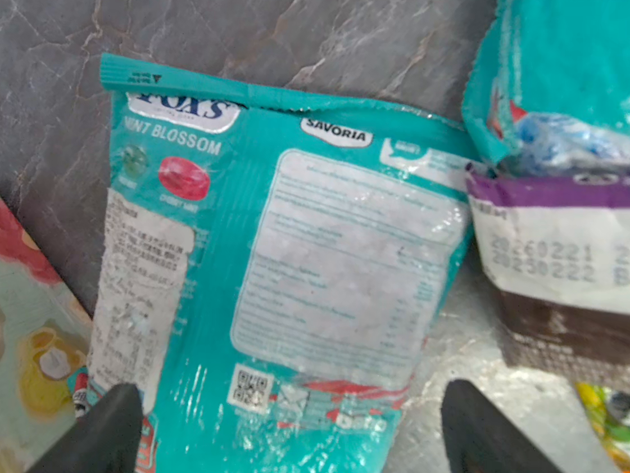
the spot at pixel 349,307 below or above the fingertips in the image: Above
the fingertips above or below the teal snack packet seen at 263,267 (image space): Below
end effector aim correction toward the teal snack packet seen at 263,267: Left: 0.5cm, then up: 1.8cm
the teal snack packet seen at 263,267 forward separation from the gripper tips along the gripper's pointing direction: 3.0cm
